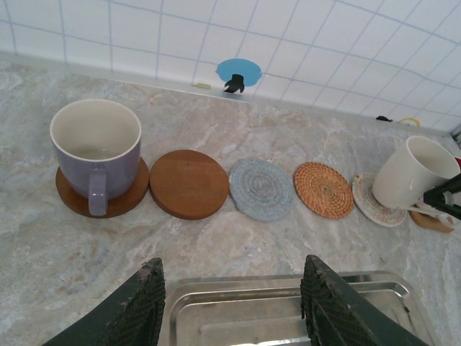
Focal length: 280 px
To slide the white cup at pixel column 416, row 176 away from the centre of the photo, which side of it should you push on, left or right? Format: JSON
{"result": "left"}
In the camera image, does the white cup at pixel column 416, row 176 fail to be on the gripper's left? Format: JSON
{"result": "yes"}
